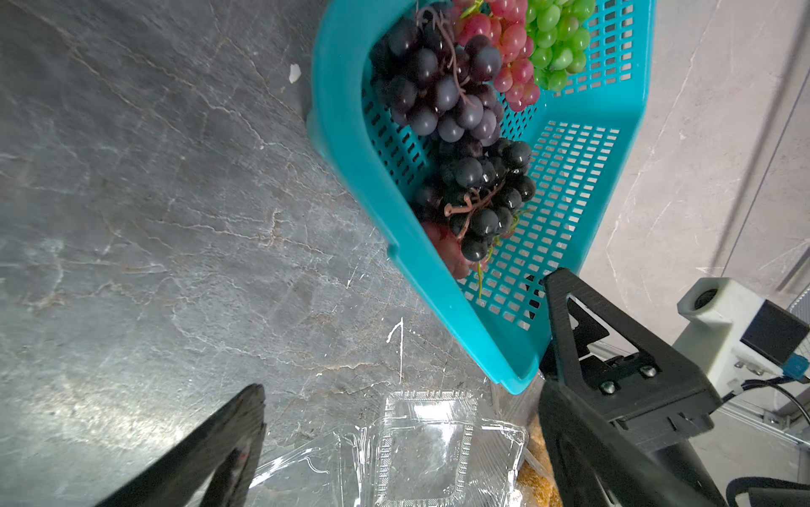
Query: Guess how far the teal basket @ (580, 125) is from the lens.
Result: ~32.2 cm
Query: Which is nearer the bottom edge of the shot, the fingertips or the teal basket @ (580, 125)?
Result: the fingertips
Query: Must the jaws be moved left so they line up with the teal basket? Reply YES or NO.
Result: NO
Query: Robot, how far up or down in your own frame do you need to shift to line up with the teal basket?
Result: up: 5.3 cm
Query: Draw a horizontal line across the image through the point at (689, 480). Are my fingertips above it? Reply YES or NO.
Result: YES
